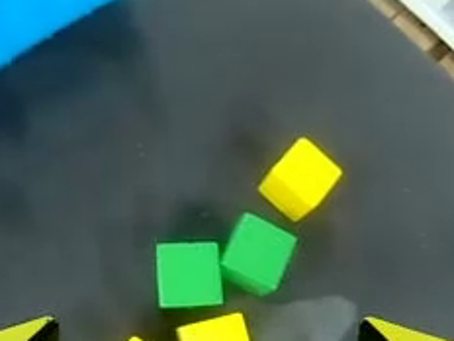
**Question:** For a 70mm opening, is the yellow cube located at column 304, row 175 narrow enough? Return a boolean.
**Answer:** true

